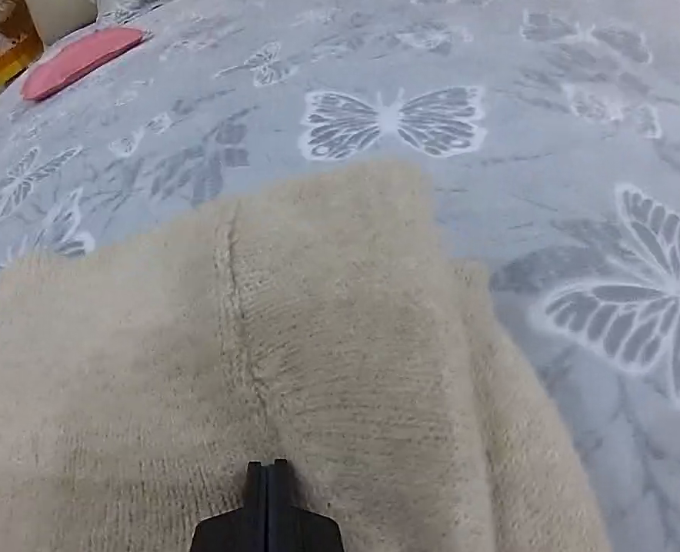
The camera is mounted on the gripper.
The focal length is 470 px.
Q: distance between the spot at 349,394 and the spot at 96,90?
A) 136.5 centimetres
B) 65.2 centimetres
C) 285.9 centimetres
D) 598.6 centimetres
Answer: B)
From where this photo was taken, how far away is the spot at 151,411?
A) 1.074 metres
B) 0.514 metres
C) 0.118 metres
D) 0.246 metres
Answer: C)
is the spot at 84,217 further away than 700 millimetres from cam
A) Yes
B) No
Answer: B)
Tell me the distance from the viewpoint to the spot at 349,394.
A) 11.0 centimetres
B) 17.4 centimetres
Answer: A)
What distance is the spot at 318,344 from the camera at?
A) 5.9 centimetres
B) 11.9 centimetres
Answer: B)
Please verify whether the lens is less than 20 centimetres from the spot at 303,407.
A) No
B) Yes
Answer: B)
